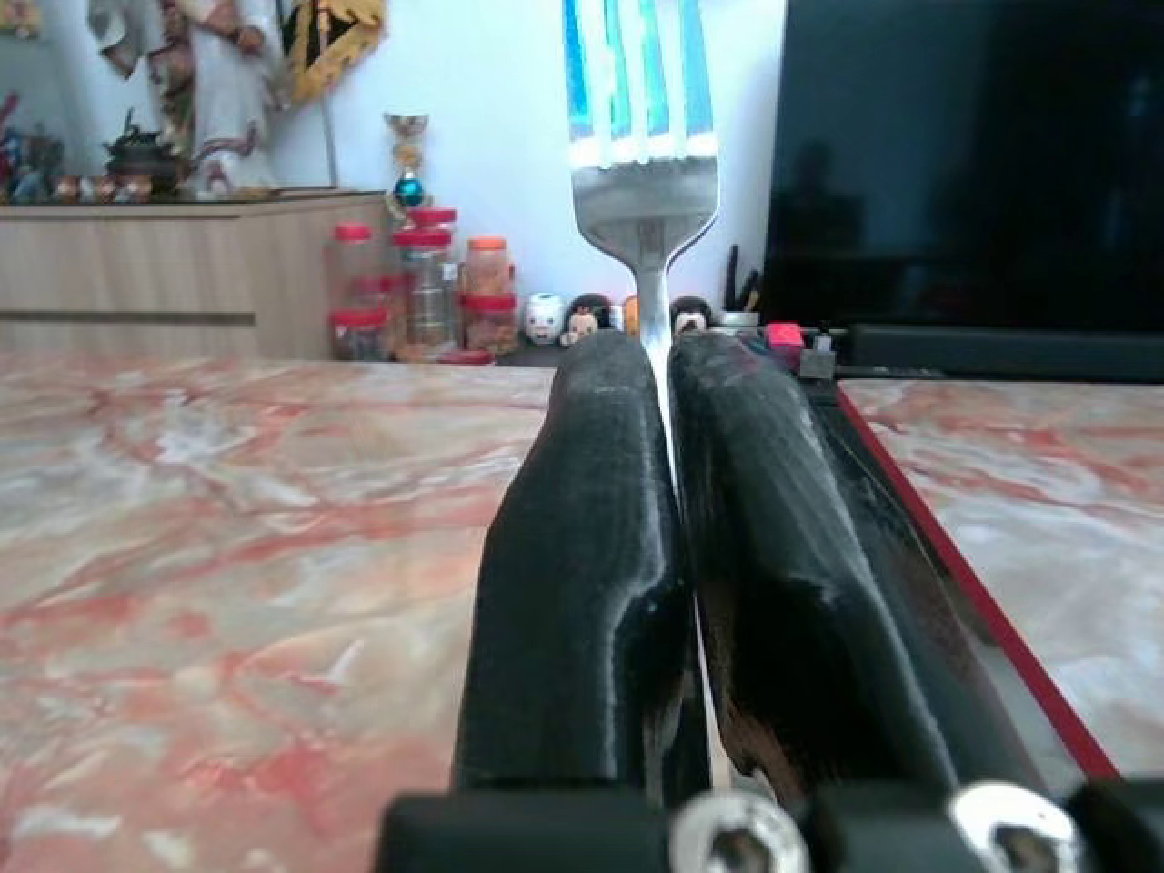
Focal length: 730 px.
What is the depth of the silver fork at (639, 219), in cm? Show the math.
True span ~ 2.1 cm
Endpoints: (576, 223), (713, 215)
Span in pixels = sqrt((713 - 576)**2 + (223 - 215)**2) = 137 px
Depth = focal length * true span / span in pixels = 730 * 2.1 / 137 = 11.2 cm
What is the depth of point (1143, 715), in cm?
30.1
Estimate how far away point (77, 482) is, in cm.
54.0
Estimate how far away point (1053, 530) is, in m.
0.46
